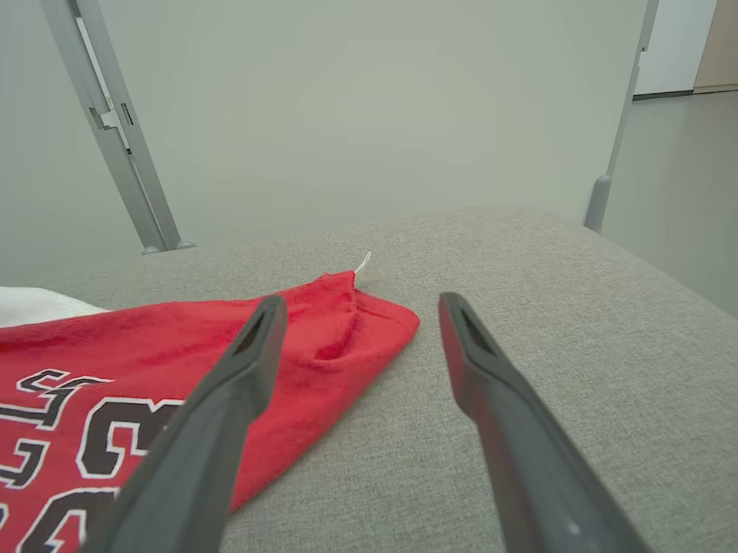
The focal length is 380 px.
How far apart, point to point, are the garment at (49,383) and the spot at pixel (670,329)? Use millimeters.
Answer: They're about 418 millimeters apart.
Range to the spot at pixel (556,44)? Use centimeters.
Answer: Depth: 71.5 centimeters.
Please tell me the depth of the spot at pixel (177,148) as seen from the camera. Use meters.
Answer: Maybe 0.645 meters.
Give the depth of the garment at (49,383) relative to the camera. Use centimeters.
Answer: About 22.1 centimeters.
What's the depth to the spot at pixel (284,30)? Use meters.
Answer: Depth: 0.596 meters.
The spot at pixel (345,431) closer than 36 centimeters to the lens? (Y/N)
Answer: Y
